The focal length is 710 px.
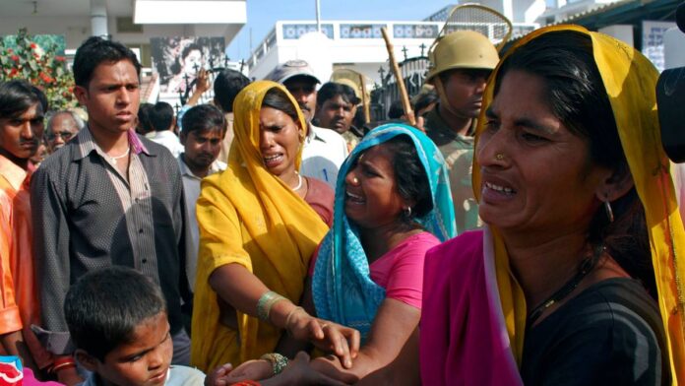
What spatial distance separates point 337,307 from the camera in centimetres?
241

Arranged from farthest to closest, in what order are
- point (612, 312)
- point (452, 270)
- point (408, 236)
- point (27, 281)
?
point (27, 281) → point (408, 236) → point (452, 270) → point (612, 312)

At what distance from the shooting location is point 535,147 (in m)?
1.51

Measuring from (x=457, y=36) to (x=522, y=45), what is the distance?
216 cm

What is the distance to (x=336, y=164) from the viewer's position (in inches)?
159

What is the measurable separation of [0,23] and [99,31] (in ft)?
10.5

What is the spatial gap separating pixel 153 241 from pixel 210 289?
1.65ft

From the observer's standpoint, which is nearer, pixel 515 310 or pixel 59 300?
pixel 515 310

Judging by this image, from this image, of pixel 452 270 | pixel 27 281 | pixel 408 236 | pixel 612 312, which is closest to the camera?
pixel 612 312

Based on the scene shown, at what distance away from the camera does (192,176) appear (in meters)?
4.31

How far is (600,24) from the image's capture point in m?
10.6

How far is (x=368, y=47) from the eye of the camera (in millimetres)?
25016

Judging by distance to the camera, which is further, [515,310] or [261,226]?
[261,226]

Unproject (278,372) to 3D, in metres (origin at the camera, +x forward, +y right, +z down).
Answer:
(2.21, -0.20, 0.56)

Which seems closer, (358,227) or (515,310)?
(515,310)

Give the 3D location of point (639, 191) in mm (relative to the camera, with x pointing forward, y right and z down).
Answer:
(1396, 581, -3)

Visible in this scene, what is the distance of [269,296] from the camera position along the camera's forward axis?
246 cm

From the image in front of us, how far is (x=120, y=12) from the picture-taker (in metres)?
18.6

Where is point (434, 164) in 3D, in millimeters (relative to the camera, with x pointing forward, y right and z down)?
(2506, 323, -98)

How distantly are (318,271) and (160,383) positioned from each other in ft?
2.11

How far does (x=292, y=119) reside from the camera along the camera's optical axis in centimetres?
324

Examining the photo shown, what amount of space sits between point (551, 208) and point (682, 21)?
1.49ft

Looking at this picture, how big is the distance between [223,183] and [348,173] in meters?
0.63
